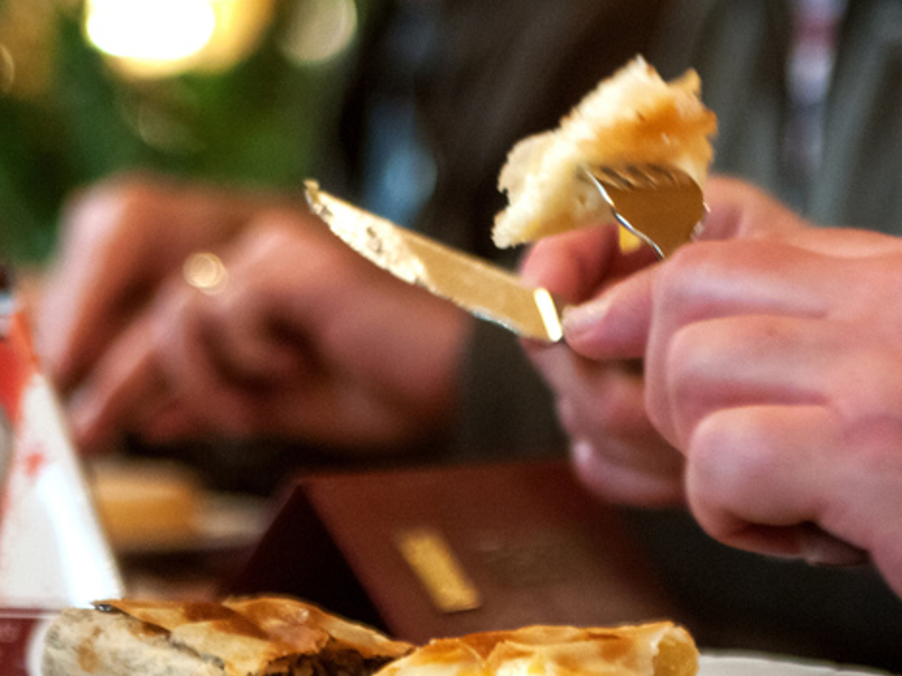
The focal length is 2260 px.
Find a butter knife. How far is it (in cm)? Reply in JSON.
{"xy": [441, 269], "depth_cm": 61.7}
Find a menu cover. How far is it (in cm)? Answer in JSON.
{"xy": [454, 549], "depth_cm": 75.1}
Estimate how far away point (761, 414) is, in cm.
58.3
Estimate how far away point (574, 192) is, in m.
0.656
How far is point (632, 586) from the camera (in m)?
0.789
